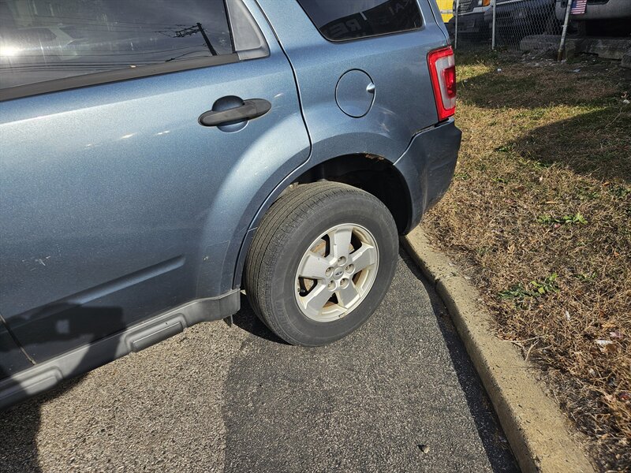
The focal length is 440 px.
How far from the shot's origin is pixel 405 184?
2.35m

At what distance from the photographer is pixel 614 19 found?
269 inches

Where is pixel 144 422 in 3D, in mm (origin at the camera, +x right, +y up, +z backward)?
(-769, -840, -1983)

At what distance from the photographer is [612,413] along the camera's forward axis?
5.72 ft

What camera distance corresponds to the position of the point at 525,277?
2.57 m

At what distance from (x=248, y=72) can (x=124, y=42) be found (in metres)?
0.46

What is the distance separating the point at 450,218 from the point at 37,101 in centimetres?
268

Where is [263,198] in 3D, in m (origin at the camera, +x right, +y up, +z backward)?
(-0.22, 0.16, -1.86)

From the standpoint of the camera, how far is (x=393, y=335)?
2.42 m

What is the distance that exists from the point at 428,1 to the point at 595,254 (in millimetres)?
1770

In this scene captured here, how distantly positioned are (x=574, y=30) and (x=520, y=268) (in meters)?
7.49

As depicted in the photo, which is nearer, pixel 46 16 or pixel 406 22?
pixel 46 16

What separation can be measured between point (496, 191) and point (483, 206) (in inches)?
11.4

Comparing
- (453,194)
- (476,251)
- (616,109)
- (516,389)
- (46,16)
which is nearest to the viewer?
(46,16)

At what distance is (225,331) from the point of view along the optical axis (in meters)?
2.52

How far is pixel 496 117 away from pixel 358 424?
14.9 ft

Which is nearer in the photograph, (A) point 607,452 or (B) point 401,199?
(A) point 607,452

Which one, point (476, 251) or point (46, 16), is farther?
point (476, 251)

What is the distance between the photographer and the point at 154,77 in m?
1.61

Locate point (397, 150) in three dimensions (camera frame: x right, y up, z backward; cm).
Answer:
(41, 43, -222)

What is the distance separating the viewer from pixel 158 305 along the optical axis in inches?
71.7

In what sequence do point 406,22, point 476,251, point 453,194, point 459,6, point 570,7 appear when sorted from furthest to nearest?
1. point 459,6
2. point 570,7
3. point 453,194
4. point 476,251
5. point 406,22

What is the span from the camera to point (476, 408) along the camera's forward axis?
1971 mm
